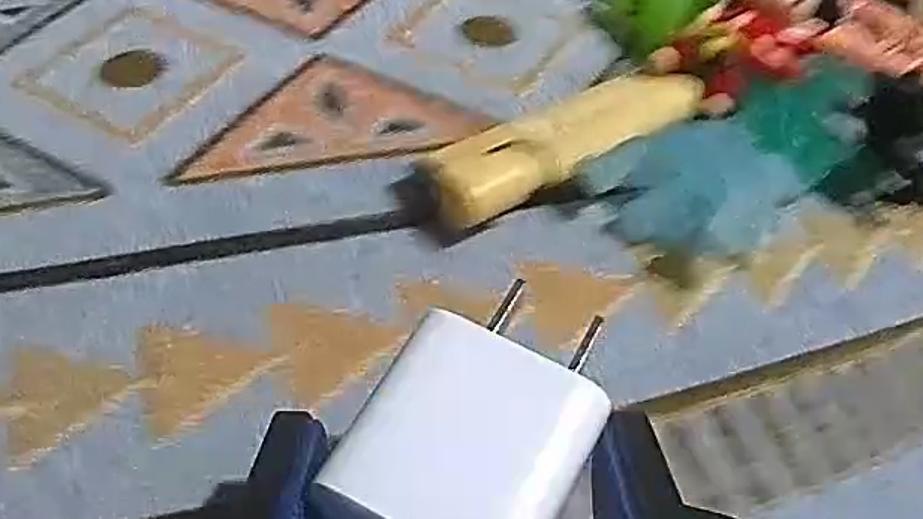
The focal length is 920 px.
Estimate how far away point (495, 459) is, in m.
0.101
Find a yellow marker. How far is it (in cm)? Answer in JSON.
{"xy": [504, 170], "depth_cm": 19.7}
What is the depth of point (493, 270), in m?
0.196
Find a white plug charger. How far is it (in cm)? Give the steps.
Location: (460, 468)
Endpoints: (361, 407), (556, 518)
Apparent size = sqrt((556 - 361)^2 + (518 - 407)^2) = 224 px
Physical size: about 2.6 cm
Depth = focal length * physical size / apparent size = 920 * 2.6 / 224 = 10.7 cm
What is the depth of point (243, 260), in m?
0.187
